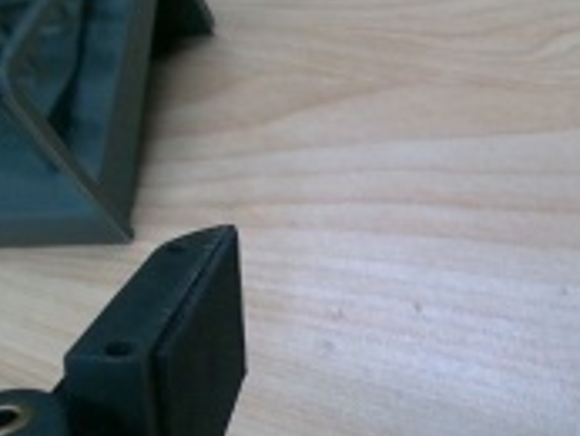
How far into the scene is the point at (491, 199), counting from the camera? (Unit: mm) ~180 mm
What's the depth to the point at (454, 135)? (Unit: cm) ~19.7 cm
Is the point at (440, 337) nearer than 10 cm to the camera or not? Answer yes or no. No
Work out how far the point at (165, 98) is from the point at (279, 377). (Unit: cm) ~11.8 cm
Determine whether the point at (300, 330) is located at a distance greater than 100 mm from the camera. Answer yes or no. Yes
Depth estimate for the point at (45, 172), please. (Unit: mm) ~219 mm
